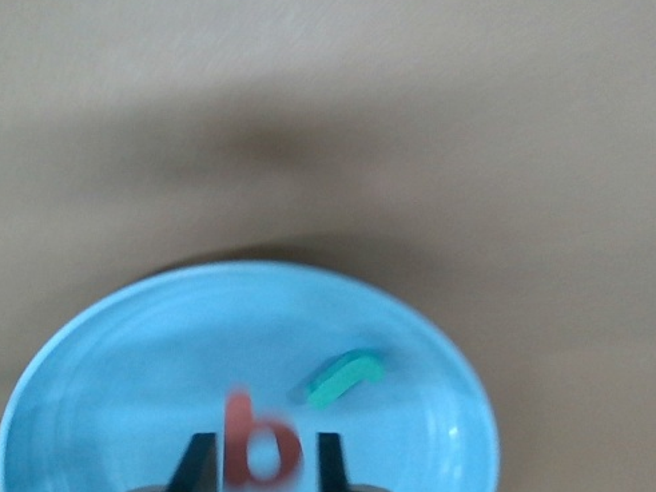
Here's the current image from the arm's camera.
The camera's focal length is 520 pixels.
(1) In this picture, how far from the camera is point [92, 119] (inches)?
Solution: 7.0 inches.
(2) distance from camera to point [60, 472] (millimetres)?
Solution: 202 millimetres.
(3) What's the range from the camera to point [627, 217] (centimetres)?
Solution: 21.1 centimetres.
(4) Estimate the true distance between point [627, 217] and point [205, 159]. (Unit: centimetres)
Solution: 16.6 centimetres.
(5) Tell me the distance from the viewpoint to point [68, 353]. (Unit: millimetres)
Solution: 182 millimetres.
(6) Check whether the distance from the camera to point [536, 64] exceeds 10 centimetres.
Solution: Yes.
